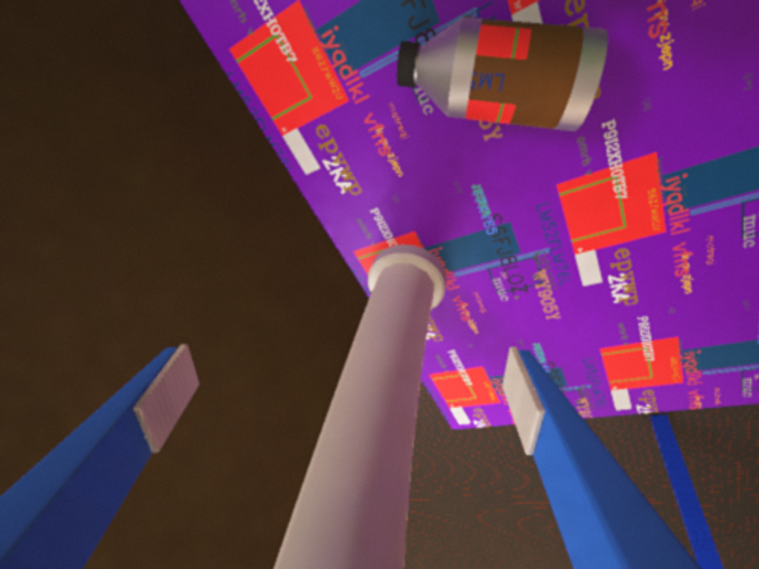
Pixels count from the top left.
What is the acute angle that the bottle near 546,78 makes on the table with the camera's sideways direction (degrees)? 2°.
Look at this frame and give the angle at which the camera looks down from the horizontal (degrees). 49°.
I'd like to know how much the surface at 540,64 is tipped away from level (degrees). 25°.
